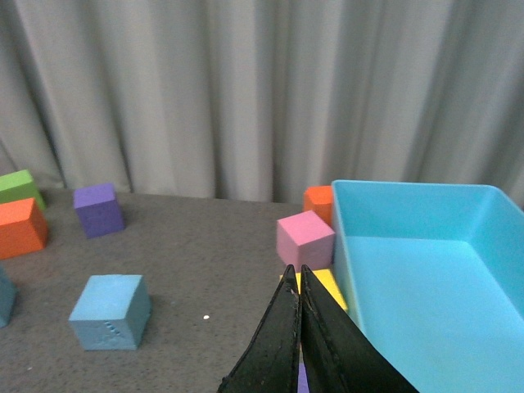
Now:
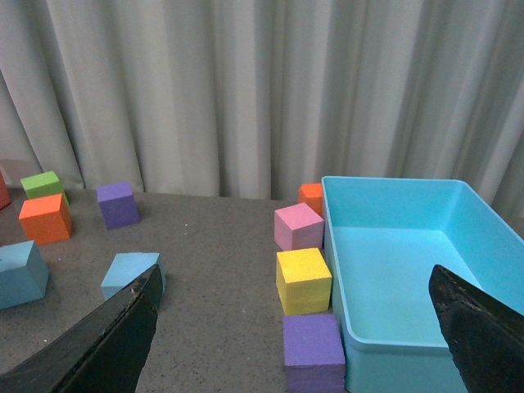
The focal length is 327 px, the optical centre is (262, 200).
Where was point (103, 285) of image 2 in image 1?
[72, 318]
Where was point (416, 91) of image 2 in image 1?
[441, 80]
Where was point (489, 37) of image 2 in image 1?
out of view
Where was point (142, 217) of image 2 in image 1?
[127, 223]
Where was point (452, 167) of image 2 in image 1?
[479, 168]
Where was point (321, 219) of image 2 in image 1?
[331, 231]
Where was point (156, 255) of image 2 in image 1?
[138, 277]
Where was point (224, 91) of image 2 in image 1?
[220, 79]
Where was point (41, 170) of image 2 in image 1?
[14, 168]
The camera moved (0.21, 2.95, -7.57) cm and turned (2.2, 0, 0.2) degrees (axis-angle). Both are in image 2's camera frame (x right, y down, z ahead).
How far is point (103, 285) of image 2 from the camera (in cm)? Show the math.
In image 1: (72, 318)
Lens distortion: small
With the camera's turn undone = (72, 318) rotated by (-2.2, 0, -0.2) degrees = (70, 333)
Parallax in y = 333 - 285 = 48 px
Pixels from centre = 333 - 200 = 133 px
Depth = (focal length · move down - pixels from centre · move ahead) / parallax = (327 · 2.95 - 133 · (-7.57)) / 48 = (964.65 - (-1006.81)) / 48 = 1971.46 / 48 = 41.1 cm
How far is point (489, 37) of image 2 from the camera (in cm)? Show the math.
In image 1: out of view, so can't triangulate
Estimated depth ≈ 50.6 cm
